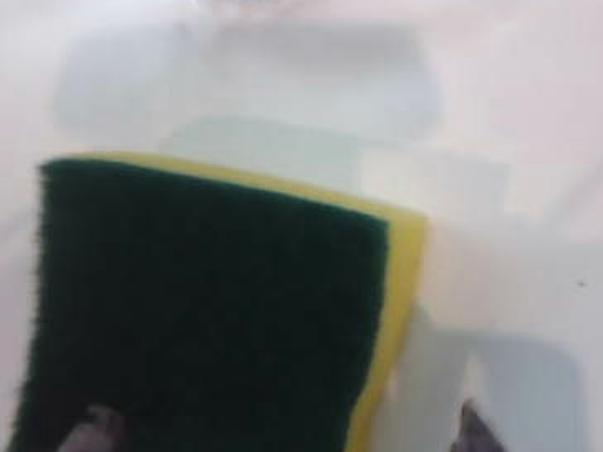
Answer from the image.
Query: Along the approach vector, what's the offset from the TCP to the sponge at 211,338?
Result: roughly 31mm
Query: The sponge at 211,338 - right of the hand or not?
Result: nope
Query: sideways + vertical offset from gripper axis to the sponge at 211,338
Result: 19mm left, 20mm down
